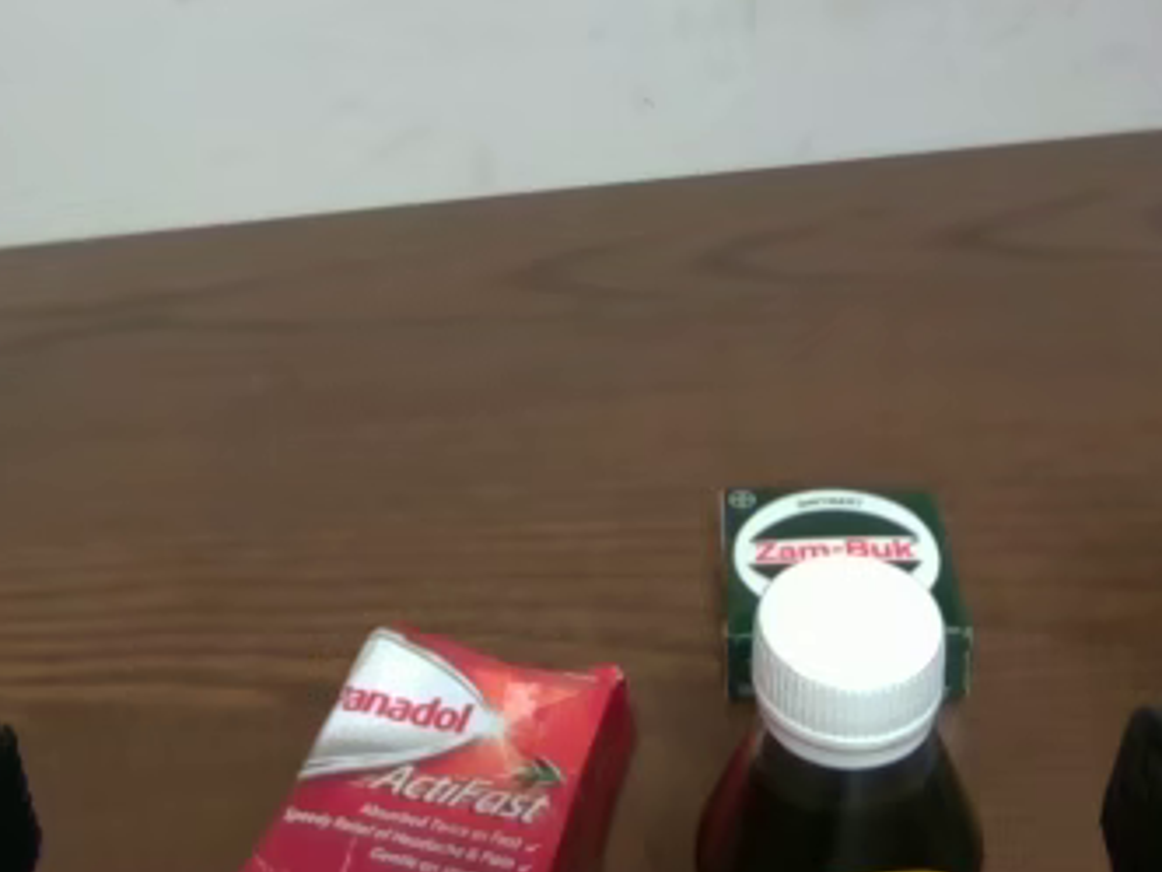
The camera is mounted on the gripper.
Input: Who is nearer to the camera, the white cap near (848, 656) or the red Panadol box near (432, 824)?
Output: The white cap is closest.
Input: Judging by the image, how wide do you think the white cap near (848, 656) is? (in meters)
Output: I'd estimate 0.029 meters.
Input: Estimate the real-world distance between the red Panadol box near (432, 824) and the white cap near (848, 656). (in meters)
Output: The distance is about 0.114 meters.
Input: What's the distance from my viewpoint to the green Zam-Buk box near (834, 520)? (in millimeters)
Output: The depth is 328 millimeters.
